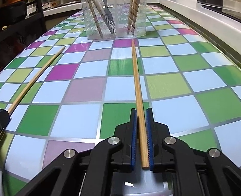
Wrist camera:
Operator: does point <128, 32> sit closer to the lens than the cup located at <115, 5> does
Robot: No.
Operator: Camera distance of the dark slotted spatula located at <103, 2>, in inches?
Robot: About 10.2 in.
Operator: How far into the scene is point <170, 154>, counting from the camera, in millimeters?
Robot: About 70 mm.
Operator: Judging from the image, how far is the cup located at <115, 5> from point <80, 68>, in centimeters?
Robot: About 16.3 cm.
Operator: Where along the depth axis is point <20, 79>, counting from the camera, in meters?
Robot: About 0.214 m.
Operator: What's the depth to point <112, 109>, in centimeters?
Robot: About 14.9 cm.
